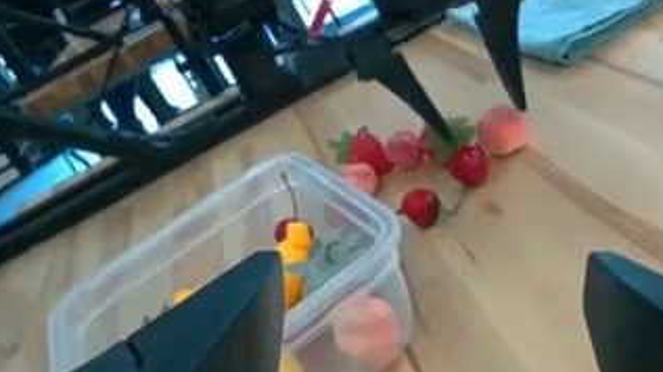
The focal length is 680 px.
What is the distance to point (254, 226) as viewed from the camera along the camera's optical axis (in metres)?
0.425

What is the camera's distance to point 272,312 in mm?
95

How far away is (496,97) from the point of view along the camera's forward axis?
52.0cm

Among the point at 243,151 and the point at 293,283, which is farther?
the point at 243,151

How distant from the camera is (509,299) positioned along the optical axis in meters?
0.329

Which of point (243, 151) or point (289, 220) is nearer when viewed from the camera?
point (289, 220)

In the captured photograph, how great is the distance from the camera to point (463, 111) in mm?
525

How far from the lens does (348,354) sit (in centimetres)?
31.4

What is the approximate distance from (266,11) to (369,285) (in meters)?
0.468

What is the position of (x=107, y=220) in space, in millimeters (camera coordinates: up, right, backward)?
(-34, -223, -705)

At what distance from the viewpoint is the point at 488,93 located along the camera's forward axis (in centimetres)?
53.3

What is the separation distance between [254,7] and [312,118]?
0.416 feet

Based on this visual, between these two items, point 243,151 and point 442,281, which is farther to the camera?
point 243,151

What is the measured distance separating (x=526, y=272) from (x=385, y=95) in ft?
1.064

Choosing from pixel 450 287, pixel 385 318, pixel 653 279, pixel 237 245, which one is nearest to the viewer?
pixel 653 279

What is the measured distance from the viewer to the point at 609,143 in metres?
0.397

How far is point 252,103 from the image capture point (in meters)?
0.735

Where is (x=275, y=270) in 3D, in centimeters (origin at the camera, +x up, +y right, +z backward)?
(-1.2, -0.8, -9.9)

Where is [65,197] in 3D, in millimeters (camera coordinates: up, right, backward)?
(-12, -284, -760)

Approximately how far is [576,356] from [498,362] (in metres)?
0.035

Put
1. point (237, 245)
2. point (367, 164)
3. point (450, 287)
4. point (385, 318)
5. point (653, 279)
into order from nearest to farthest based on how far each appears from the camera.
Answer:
point (653, 279) < point (385, 318) < point (450, 287) < point (237, 245) < point (367, 164)

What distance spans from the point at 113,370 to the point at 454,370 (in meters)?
0.261

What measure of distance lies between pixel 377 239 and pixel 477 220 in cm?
9.9
